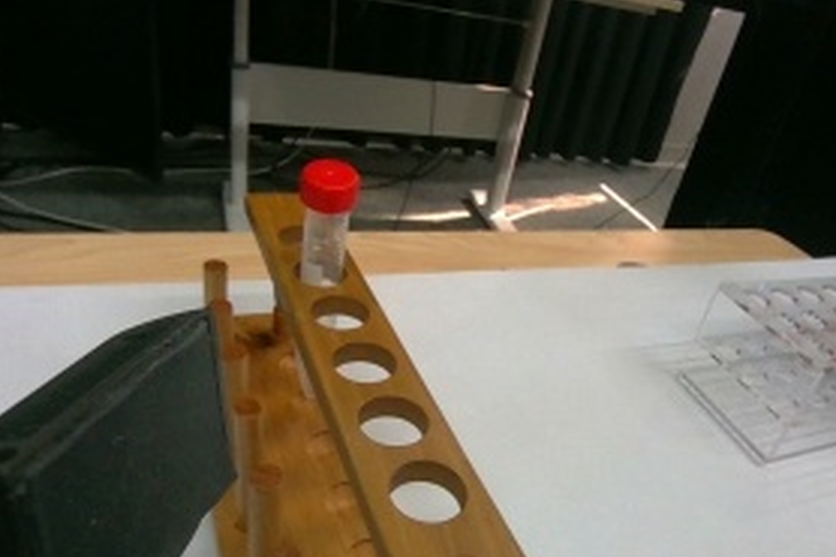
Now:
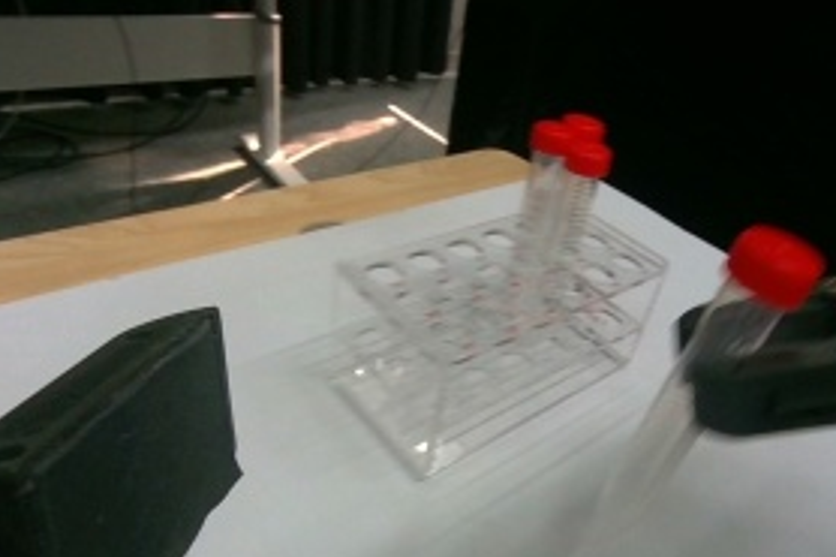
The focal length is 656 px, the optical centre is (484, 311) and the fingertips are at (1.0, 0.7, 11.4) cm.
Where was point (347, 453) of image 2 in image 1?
[698, 432]
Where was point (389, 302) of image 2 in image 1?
[770, 319]
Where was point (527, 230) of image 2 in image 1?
out of view
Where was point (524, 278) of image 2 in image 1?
out of view
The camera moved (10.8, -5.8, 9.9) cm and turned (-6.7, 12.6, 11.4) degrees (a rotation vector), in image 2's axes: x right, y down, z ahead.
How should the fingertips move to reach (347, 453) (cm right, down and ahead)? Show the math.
Same point in image 1: (698, 432)
Lens distortion: small
Corrected for the turn = (698, 432) rotated by (6.7, -12.6, -11.4) degrees = (557, 322)
Parallax in x = 557 - 347 = 210 px
Pixels from centre = 557 - 484 = 73 px
Depth = (focal length * move right - pixels from centre * move ahead) / parallax = (656 * 10.8 - 73 * 9.9) / 210 = (7084.8 - 722.7) / 210 = 6362.1 / 210 = 30.3 cm
Right of the camera = (x - centre x) * depth / focal length = (347 - 484) * 30.3 / 656 = -6.3 cm
Down from the camera = (y - centre y) * depth / focal length = (453 - 311) * 30.3 / 656 = 6.6 cm
From the fingertips = (right, down, depth) - fingertips = (-6.3, 6.6, 30.3) - (1.0, 0.7, 11.4) = (-7.3, 5.9, 18.9) cm
Would the fingertips close on that exact spot? no
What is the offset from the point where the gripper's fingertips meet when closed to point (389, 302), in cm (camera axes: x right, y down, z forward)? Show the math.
Same point in image 1: (770, 319)
Lens distortion: small
Corrected for the turn = (770, 319) rotated by (6.7, -12.6, -11.4) degrees = (602, 204)
Parallax in x = 602 - 389 = 213 px
Pixels from centre = 602 - 484 = 118 px
Depth = (focal length * move right - pixels from centre * move ahead) / parallax = (656 * 10.8 - 118 * 9.9) / 213 = (7084.8 - 1168.2) / 213 = 5916.6 / 213 = 27.8 cm
Right of the camera = (x - centre x) * depth / focal length = (389 - 484) * 27.8 / 656 = -4.0 cm
Down from the camera = (y - centre y) * depth / focal length = (302 - 311) * 27.8 / 656 = -0.4 cm
From the fingertips = (right, down, depth) - fingertips = (-4.0, -0.4, 27.8) - (1.0, 0.7, 11.4) = (-5.0, -1.1, 16.4) cm
Would the fingertips close on that exact spot? no
